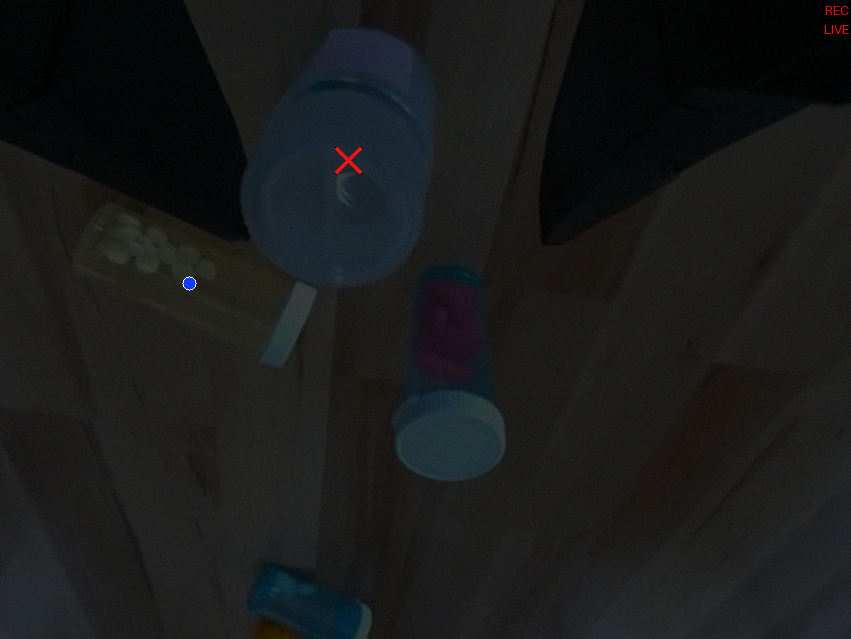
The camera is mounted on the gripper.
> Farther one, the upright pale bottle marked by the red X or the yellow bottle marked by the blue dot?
I'd go with the yellow bottle.
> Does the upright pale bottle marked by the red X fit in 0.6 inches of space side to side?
no
